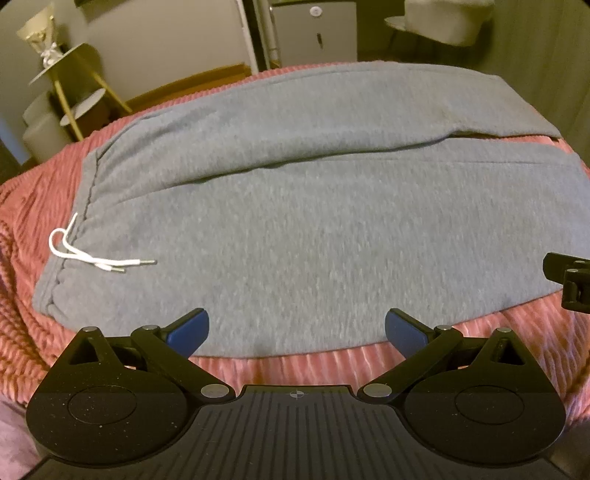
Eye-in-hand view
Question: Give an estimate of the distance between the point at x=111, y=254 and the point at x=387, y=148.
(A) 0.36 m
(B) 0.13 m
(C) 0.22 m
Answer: A

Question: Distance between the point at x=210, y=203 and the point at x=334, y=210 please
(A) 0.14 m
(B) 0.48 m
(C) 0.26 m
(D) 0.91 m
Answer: A

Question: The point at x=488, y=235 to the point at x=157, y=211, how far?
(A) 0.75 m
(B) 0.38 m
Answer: B

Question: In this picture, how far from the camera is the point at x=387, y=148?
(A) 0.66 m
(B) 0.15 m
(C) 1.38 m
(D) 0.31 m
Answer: D

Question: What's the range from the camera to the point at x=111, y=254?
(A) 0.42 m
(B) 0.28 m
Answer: B

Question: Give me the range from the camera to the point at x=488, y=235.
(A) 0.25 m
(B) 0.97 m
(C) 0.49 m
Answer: A

